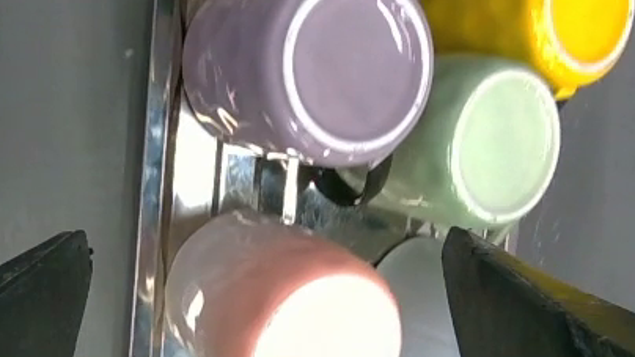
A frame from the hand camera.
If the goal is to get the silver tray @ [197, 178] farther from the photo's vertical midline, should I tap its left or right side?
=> Right.
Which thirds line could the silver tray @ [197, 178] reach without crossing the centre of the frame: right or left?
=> Left.
